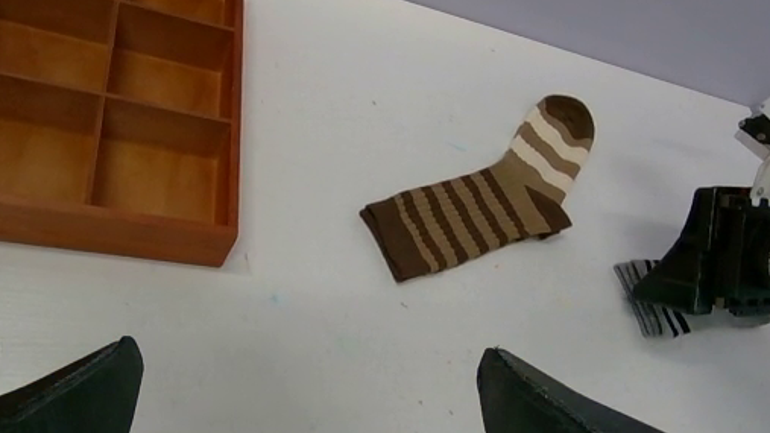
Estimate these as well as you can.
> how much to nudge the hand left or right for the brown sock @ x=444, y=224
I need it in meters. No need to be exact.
Right by 0.10 metres
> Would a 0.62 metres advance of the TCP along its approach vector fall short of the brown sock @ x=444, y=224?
No
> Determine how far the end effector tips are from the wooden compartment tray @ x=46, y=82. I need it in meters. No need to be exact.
About 0.31 metres
